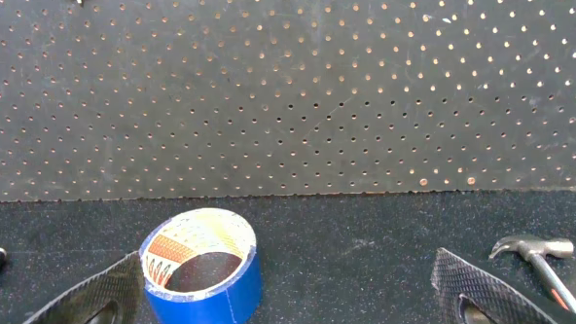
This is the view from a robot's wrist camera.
jaw alignment to the tape roll seen at x=180, y=265 (m; use signs: + is right and up) ... (-0.101, -0.151)
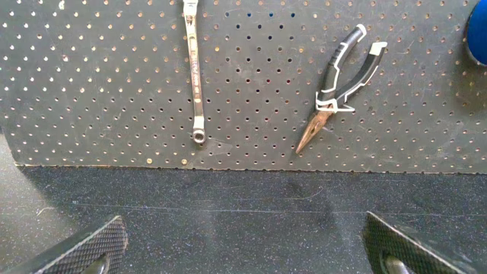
jaw alignment to the blue tape roll seen at x=474, y=23 (m; count right and up as positive) ... (0.253, 0.066)
